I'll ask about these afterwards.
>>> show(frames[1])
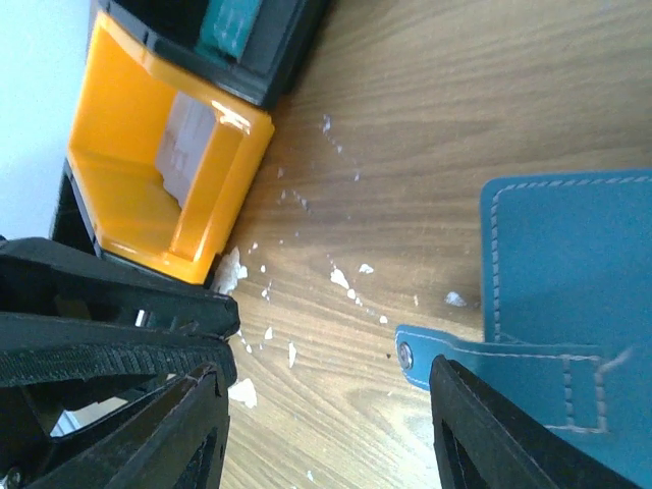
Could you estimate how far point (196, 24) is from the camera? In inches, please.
12.8 in
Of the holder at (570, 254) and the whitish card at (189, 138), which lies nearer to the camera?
the holder
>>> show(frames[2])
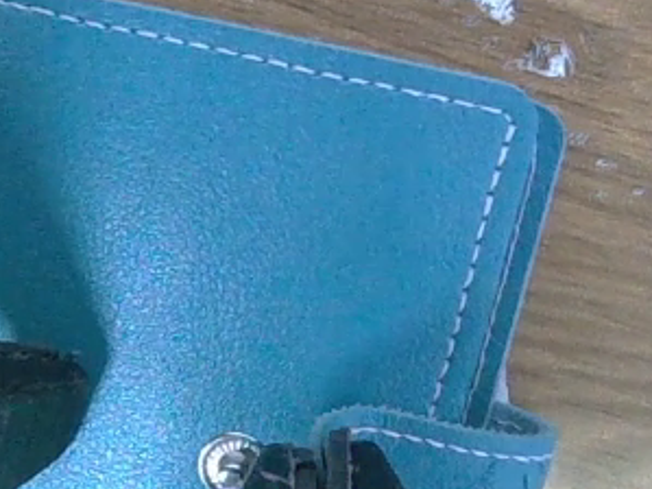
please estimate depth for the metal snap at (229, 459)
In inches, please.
4.1 in
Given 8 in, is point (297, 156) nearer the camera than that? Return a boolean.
true
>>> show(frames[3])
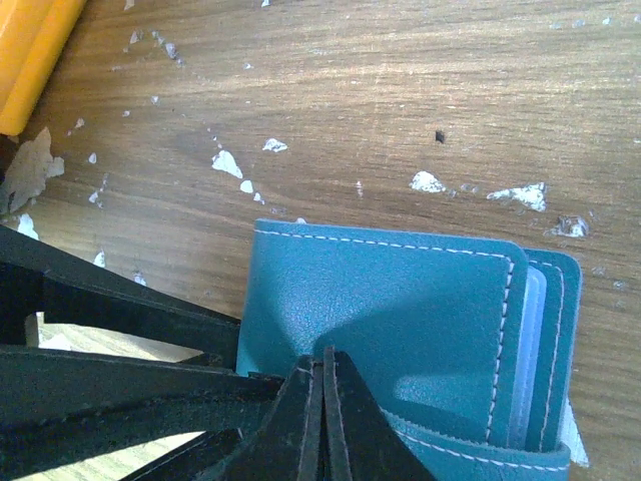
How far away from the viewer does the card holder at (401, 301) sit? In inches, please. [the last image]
3.5 in
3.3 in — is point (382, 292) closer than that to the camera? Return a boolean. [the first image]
false
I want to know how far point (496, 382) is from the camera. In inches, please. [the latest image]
3.2 in
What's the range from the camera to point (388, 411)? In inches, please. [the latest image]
3.5 in
